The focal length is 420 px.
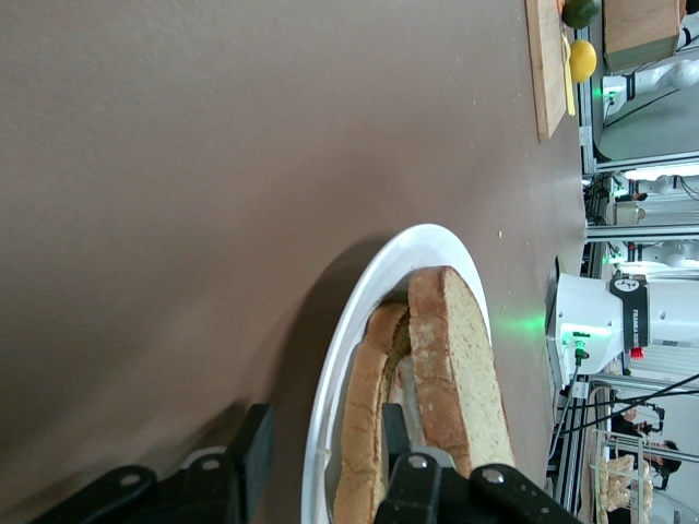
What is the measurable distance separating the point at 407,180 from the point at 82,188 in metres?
0.200

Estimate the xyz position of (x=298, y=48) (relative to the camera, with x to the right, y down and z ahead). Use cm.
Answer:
(-2.4, -9.7, 18.7)

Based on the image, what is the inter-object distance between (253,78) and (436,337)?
0.445ft

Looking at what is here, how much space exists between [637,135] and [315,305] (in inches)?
97.92

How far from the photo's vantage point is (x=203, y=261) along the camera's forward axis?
14.4cm

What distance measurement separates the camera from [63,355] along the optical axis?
4.24 inches

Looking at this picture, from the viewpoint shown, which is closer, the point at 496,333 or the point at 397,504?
the point at 397,504

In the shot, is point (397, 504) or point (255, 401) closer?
point (397, 504)

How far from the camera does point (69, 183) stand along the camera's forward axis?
109 mm

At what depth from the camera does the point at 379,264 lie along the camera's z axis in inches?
7.01

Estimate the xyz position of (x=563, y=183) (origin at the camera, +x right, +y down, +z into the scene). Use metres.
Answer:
(0.460, -0.182, 0.921)

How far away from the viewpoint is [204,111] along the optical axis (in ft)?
0.476

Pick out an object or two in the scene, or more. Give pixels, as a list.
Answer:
- plate (360, 317)

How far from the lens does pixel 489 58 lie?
449 millimetres

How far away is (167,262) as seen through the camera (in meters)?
0.132

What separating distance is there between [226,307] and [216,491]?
65 mm

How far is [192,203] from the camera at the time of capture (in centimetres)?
14.0
